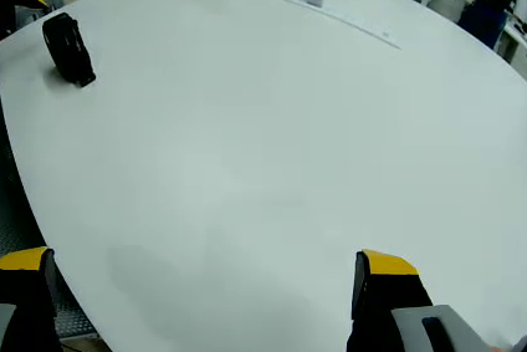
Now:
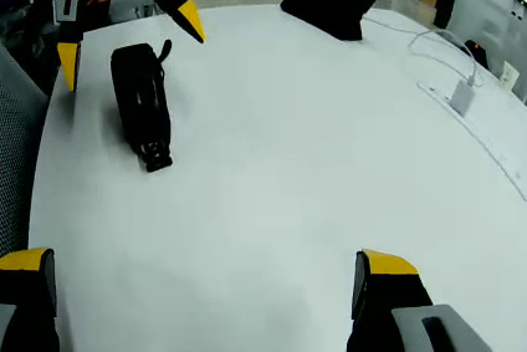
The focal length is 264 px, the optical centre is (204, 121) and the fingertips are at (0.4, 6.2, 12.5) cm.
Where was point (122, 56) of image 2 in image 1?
[51, 22]
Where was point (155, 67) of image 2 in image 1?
[76, 24]
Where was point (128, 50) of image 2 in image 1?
[54, 18]
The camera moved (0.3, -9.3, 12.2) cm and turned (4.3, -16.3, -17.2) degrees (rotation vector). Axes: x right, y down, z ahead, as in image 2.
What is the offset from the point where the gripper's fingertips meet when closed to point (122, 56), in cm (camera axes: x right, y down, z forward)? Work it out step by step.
In image 1: (51, 22)
Lens distortion: too large to triangulate
Estimated depth ≈ 24.2 cm
Right of the camera ≈ -8.0 cm
Down from the camera ≈ -6.3 cm
Offset = (right, down, depth) - fingertips = (-8.0, -6.3, 24.2) - (0.4, 6.2, 12.5) = (-8.4, -12.5, 11.7) cm
Is that point where the fingertips would close? no
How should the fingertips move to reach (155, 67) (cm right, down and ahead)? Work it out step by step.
In image 1: (76, 24)
Lens distortion: too large to triangulate
Estimated depth ≈ 23.7 cm
Right of the camera ≈ -4.5 cm
Down from the camera ≈ -5.0 cm
Offset = (right, down, depth) - fingertips = (-4.5, -5.0, 23.7) - (0.4, 6.2, 12.5) = (-4.9, -11.2, 11.2) cm
Is that point where the fingertips would close? no
